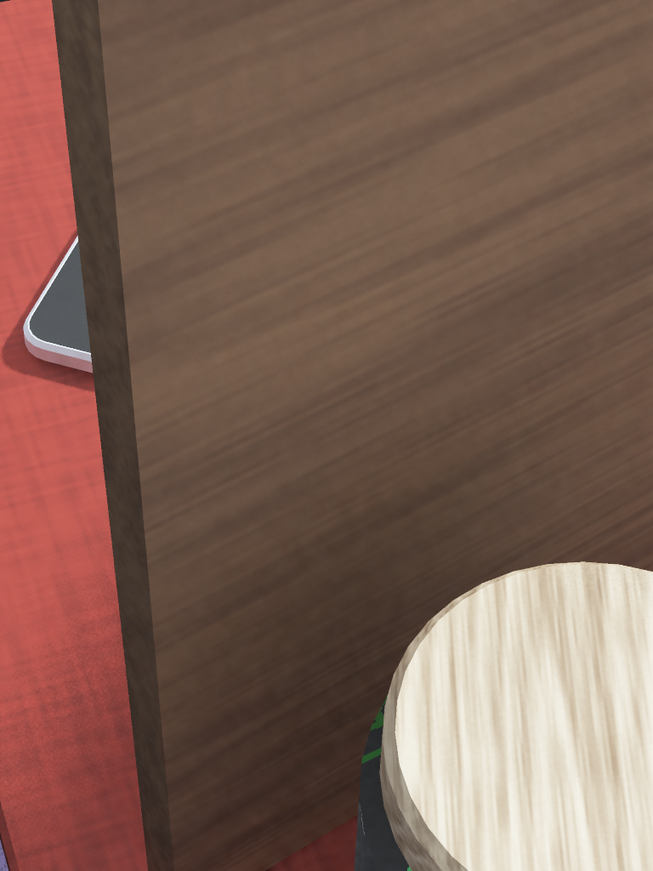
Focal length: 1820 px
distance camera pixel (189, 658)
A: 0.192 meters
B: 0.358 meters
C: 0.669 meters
B
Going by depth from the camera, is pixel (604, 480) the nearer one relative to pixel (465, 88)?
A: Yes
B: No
B
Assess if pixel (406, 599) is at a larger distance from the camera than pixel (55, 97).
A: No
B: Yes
A
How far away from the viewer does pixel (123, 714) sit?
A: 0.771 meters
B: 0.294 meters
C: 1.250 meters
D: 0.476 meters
D
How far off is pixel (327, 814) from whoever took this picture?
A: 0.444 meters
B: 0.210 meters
A
